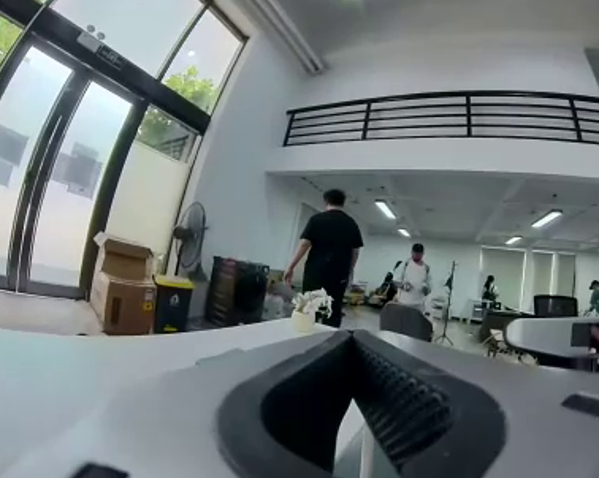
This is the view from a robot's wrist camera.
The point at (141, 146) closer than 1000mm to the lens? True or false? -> false
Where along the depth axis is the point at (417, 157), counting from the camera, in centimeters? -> 261.3cm
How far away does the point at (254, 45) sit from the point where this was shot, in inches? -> 127.4in
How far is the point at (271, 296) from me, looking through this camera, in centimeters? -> 376.8cm
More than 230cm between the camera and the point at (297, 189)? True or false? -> true
